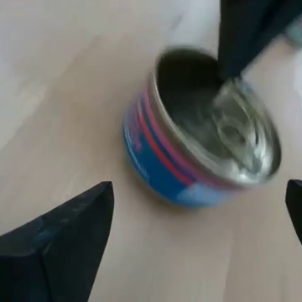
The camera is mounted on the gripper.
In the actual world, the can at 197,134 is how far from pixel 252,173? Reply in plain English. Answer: Around 3.8 cm.
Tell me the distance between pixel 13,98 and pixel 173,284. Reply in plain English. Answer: Estimated: 13.0 cm.
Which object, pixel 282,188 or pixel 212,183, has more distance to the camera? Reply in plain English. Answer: Pixel 282,188 is further.
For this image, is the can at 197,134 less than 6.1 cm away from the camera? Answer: no
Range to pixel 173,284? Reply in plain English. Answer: 14.7 cm or so.
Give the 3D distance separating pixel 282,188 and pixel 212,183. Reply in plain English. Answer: 11.8 cm
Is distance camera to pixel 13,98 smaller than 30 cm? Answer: yes
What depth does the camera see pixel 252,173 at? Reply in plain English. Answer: Estimated at 14.1 cm.
